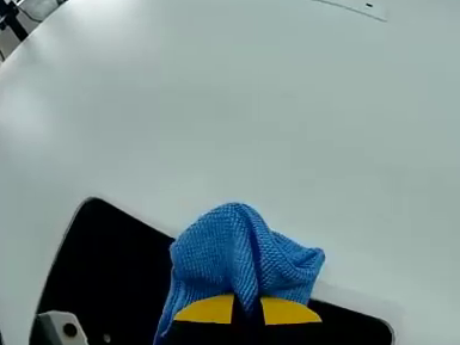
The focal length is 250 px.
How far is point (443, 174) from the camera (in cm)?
14.0
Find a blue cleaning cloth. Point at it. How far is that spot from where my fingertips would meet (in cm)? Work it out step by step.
Where the fingertips would meet: at (254, 286), depth ≈ 12.8 cm
Blue cleaning cloth: at (228, 252), depth ≈ 10.4 cm
Forward = object depth - fingertip depth = 10.4 - 12.8 = -2.4 cm
Right of the fingertips ≈ -1.3 cm
Down from the fingertips ≈ -2.6 cm
Distance = √(forward² + right² + down²) = √((-2.4)² + (-1.3)² + (-2.6)²) = 3.8 cm
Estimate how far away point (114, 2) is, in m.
0.316
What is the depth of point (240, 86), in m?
0.189
